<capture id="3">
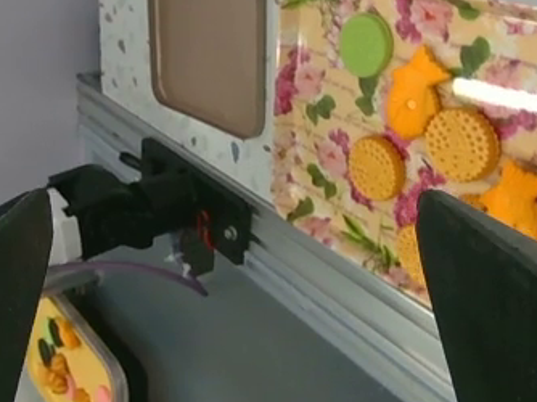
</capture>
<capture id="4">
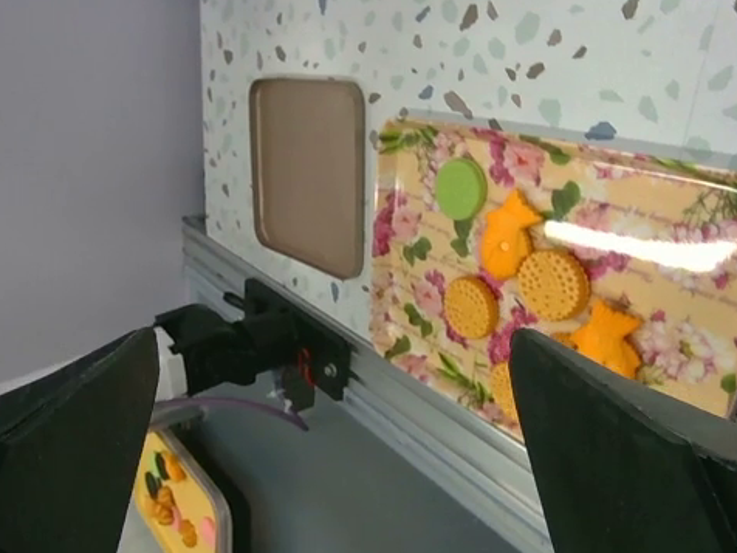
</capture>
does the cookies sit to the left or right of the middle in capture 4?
Right
